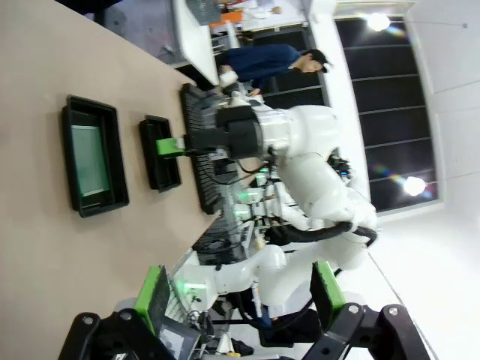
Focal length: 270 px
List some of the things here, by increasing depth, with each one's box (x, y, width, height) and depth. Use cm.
1. green sheet: [72, 125, 38, 72]; 41.8 cm
2. black plastic tray: [62, 95, 67, 123]; 46.5 cm
3. black plastic tray: [139, 116, 43, 76]; 70.1 cm
4. black keyboard: [180, 84, 43, 130]; 102.2 cm
5. ceiling light: [403, 176, 24, 20]; 386.1 cm
6. ceiling light: [367, 13, 24, 19]; 456.4 cm

